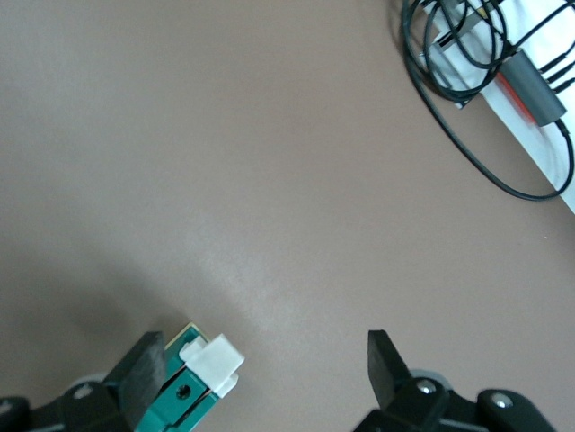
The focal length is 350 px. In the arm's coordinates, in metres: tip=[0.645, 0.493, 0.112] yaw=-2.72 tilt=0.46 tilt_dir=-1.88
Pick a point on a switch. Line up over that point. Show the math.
Switch: pixel (184, 396)
Going straight down, the gripper lands at: (229, 324)
Offset right in the picture ≈ -0.033 m
Offset up in the picture ≈ -0.038 m
Picture right, in the arm's axes = (cos(yaw), sin(yaw)) = (cos(-2.72), sin(-2.72)) = (-0.912, -0.409)
Picture up, in the arm's axes = (-sin(yaw), cos(yaw)) = (0.409, -0.912)
Move = offset right · picture right + offset up · picture up = -0.033 · (-0.912, -0.409) + (-0.038) · (0.409, -0.912) = (0.015, 0.048) m
Target = tip + move = (0.645, 0.493) + (0.015, 0.048) = (0.660, 0.541) m
Distance to move = √(0.015² + 0.048²) = 0.050 m
Lined up before the move (within 0.02 m)? 0.050 ≥ 0.02, so no
